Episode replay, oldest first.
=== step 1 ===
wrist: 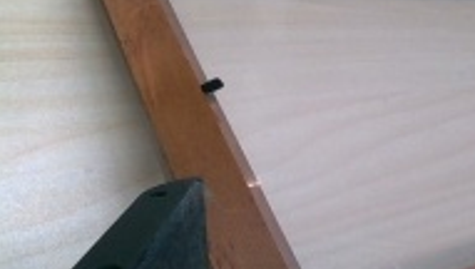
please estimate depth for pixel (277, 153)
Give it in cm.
Around 19.5 cm

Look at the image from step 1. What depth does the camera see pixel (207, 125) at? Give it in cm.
Around 15.1 cm

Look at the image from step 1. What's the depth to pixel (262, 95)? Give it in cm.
Around 20.7 cm

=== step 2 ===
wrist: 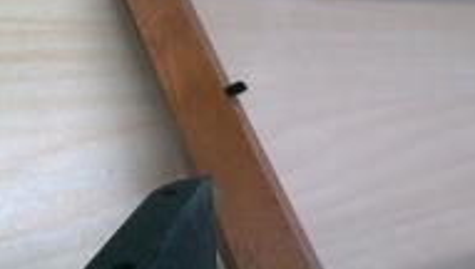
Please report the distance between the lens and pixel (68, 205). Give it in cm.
Around 16.2 cm

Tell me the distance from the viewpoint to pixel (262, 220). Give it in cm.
Around 13.2 cm

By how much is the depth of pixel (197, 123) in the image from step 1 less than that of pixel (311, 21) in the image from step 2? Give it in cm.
8.4 cm

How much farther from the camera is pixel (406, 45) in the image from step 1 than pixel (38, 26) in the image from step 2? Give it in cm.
5.7 cm

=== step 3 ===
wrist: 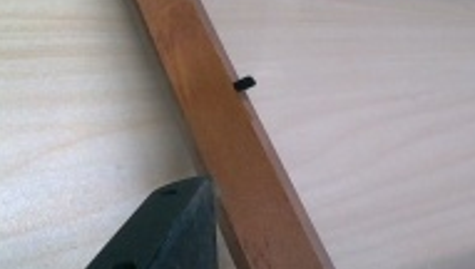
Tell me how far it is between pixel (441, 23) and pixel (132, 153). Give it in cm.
Around 16.7 cm

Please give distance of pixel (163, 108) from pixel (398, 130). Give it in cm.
Around 9.2 cm

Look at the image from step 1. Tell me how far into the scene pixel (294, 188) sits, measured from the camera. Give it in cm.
Around 18.8 cm

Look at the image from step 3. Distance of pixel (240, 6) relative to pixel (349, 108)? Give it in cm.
Around 5.9 cm

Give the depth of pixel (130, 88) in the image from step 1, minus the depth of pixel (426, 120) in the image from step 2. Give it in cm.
-3.3 cm

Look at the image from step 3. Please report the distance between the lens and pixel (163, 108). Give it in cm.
Around 18.6 cm

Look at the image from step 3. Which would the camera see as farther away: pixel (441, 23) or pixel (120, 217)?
Pixel (441, 23)

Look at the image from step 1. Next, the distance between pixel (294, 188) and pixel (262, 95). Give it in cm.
Around 4.0 cm

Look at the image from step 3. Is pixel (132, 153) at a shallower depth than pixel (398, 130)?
Yes

